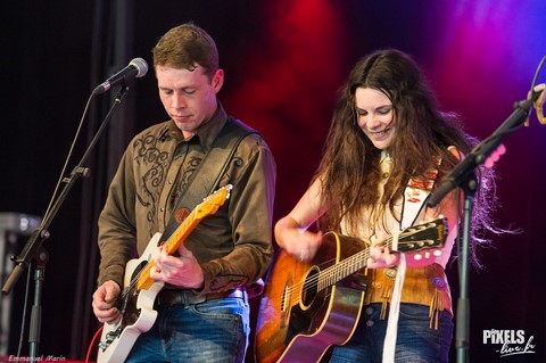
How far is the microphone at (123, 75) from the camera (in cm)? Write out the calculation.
Opposite edges: (97, 94), (143, 58)
True size parallel to the image plane ≈ 25.7 cm
Apparent size = √((143 - 97)² + (94 - 58)²) = 58 px
Focal length ≈ 1750 px
Distance from the camera = focal length × true size / apparent size = 1750 × 25.7 / 58 = 775.4 cm
